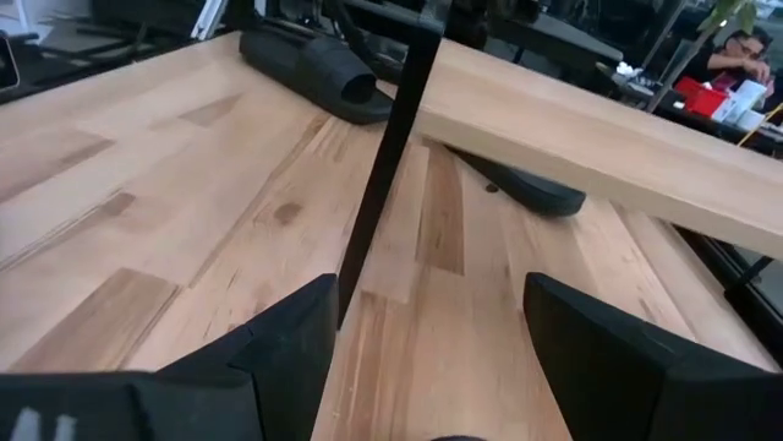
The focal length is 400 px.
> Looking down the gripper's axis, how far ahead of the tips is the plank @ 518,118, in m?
That'd be 0.108 m.
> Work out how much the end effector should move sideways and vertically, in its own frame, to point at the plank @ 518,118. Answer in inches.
Move the gripper 1.9 in to the right and 1.3 in up.
